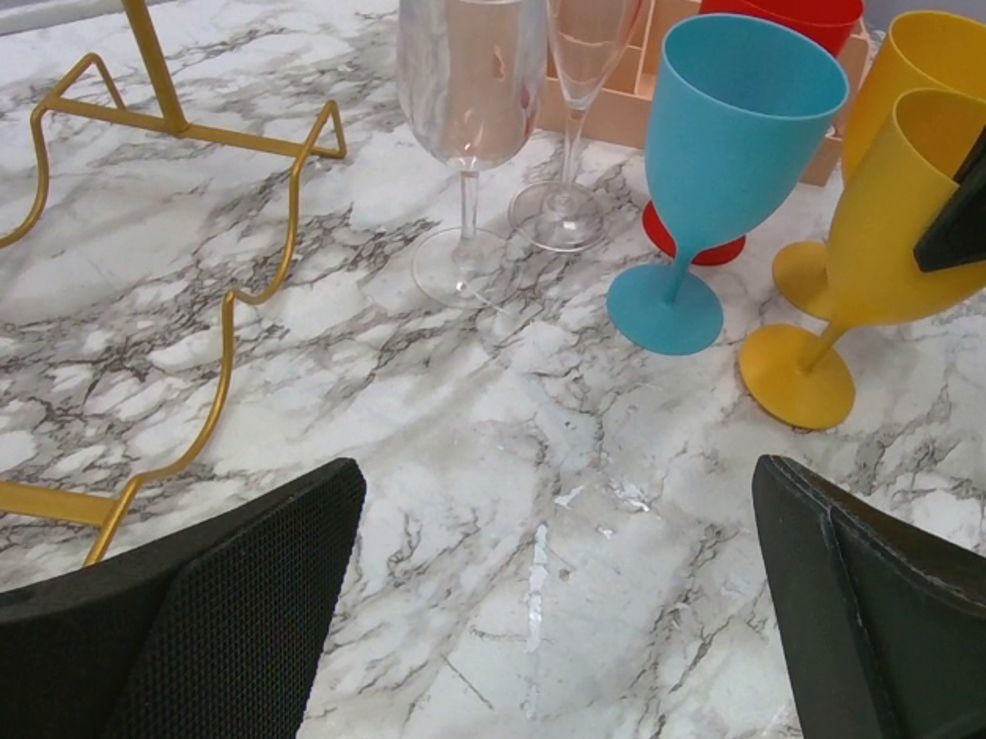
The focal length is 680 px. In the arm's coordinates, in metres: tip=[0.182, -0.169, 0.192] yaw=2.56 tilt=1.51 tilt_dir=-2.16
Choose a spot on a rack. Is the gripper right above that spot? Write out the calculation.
Rack: pixel (231, 315)
Where the gripper would land: (509, 679)
Error right in the image ≈ -0.147 m
Error up in the image ≈ 0.151 m
Image right, in the arm's axes = (cos(yaw), sin(yaw)) = (cos(2.56), sin(2.56)) = (-0.836, 0.549)
Image up, in the arm's axes = (-sin(yaw), cos(yaw)) = (-0.549, -0.836)
Move = error right × image right + error up × image up = -0.147 × (-0.836, 0.549) + 0.151 × (-0.549, -0.836) = (0.040, -0.207) m
Target = tip + move = (0.182, -0.169) + (0.040, -0.207) = (0.222, -0.376) m
Length of the move = √(0.040² + (-0.207)²) = 0.211 m
Lined up (within 0.02 m)? 0.211 ≥ 0.02, so no
